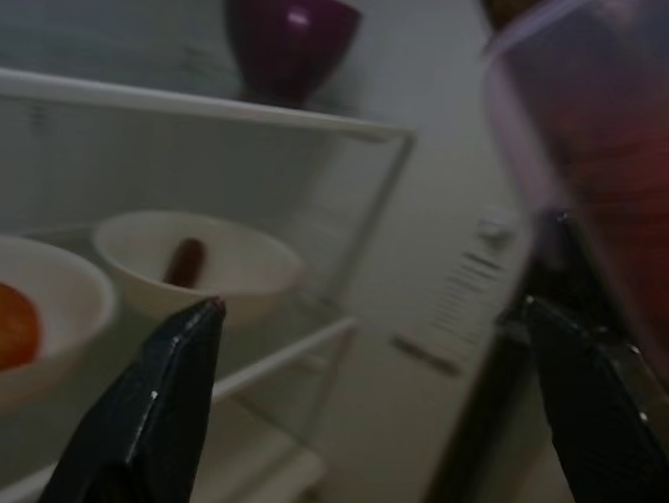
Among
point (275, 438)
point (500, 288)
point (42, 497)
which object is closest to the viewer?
point (42, 497)

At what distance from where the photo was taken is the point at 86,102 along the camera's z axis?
18.8 centimetres

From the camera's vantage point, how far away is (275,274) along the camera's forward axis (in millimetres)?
431

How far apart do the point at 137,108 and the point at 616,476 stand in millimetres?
202

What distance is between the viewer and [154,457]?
68 millimetres

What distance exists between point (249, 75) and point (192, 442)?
1.162 ft

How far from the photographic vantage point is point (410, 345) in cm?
44.8

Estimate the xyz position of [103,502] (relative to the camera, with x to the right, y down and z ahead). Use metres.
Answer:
(-0.030, 0.032, 0.062)

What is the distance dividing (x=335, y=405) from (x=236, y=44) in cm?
34.6

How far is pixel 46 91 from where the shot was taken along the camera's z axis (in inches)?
6.94

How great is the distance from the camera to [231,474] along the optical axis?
48.2 cm

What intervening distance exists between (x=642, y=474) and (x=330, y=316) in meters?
0.418

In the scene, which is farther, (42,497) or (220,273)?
(220,273)

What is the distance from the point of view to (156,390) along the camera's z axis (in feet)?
0.239

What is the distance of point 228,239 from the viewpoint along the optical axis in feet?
1.524

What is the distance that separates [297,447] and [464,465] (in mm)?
183

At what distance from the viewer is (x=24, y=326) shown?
0.850 feet

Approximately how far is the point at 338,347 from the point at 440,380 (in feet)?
0.340

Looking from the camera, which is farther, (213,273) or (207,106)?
(213,273)

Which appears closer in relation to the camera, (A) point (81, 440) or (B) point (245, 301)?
(A) point (81, 440)

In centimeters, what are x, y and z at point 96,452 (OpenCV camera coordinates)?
(-3.1, 2.6, 6.4)

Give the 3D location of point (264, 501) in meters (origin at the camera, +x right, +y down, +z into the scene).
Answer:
(-0.066, 0.235, 0.461)

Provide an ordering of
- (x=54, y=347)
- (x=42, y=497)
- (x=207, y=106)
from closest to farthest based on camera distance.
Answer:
1. (x=42, y=497)
2. (x=207, y=106)
3. (x=54, y=347)
